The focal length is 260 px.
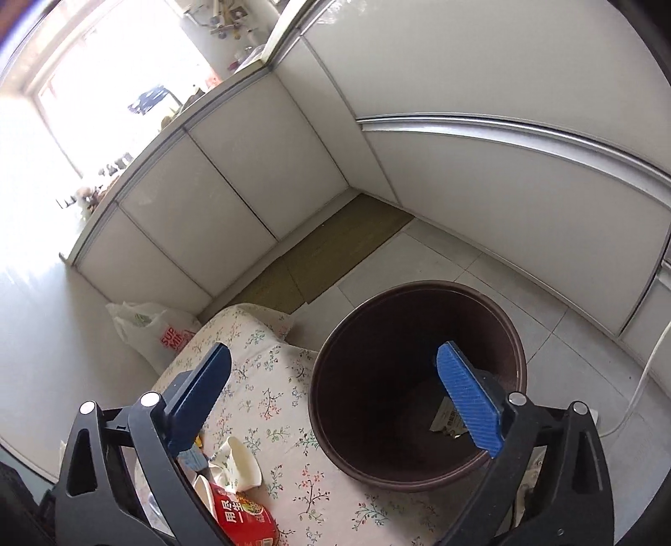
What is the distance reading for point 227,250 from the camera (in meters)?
1.039

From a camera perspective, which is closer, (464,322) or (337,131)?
(464,322)

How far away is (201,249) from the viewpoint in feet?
3.229

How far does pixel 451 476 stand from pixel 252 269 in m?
1.102

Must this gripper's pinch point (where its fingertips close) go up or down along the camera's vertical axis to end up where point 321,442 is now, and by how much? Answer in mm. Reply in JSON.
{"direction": "down", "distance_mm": 154}

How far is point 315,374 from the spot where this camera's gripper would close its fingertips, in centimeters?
21.5

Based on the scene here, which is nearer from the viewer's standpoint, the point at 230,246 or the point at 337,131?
the point at 337,131

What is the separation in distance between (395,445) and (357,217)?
88.7 centimetres

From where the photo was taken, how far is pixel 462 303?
0.978 feet

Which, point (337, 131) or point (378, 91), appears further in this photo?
point (337, 131)

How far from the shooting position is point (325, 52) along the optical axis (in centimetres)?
45.4

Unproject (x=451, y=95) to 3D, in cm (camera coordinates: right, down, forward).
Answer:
(18.2, -28.0, 30.6)

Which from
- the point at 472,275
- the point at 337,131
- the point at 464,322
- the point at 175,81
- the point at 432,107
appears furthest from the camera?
the point at 175,81

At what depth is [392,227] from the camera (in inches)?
36.09

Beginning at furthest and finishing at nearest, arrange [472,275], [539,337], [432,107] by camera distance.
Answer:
[472,275], [539,337], [432,107]

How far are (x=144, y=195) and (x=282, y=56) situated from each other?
72.3 cm

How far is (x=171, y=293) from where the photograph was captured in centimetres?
99.8

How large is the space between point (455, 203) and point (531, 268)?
0.225 m

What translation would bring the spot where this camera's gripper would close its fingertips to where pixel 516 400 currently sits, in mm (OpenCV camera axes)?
(58, 5, -67)

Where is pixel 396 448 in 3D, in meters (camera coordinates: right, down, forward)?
(0.104, 0.298, 0.361)

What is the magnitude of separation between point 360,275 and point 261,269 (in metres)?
0.517

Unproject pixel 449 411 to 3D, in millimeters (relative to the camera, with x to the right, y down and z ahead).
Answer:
(204, 248, 386)

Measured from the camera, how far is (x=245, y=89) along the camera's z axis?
29.78 inches

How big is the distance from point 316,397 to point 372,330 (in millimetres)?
126

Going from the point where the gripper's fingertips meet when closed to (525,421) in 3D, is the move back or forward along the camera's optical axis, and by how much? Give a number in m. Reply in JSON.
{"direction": "back", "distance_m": 0.077}

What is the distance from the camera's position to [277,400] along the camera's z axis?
35.8cm

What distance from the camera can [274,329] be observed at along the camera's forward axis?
2.349 feet
